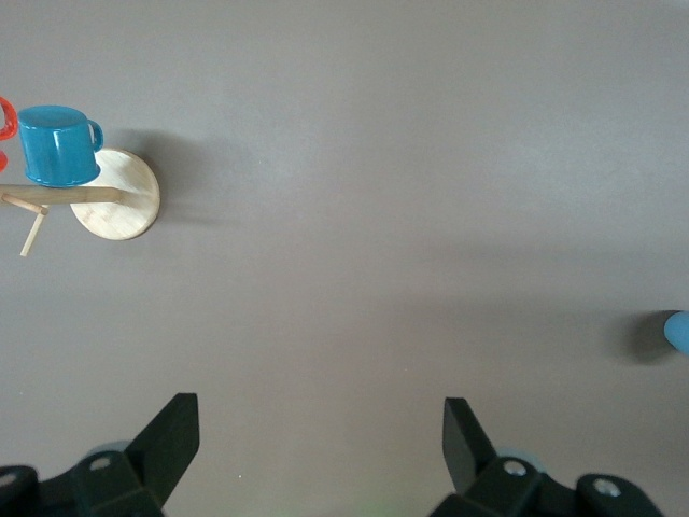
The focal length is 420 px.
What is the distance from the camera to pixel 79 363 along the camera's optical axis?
65.6cm

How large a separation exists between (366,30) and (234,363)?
0.52 meters

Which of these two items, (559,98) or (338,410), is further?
(338,410)

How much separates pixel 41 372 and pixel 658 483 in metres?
1.01

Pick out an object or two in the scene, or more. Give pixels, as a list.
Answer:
- cup [678,330]

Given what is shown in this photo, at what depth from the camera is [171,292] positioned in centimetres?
63.3

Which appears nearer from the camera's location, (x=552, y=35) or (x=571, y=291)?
(x=552, y=35)

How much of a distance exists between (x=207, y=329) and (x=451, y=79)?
1.673ft

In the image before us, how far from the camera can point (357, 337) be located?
63.8 centimetres

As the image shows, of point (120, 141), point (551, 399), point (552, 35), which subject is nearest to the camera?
point (552, 35)

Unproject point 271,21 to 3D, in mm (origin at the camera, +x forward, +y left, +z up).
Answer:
(565, 104, 330)

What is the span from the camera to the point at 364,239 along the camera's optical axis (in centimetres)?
61.3

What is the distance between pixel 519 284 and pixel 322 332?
30.4 cm

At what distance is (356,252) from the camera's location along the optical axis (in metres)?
0.62

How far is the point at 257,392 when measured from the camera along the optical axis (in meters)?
0.66

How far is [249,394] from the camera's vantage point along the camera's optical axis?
659 millimetres

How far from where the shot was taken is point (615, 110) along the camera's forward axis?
1.885ft

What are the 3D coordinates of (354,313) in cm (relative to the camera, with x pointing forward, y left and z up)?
(63.2, -1.0, -7.7)
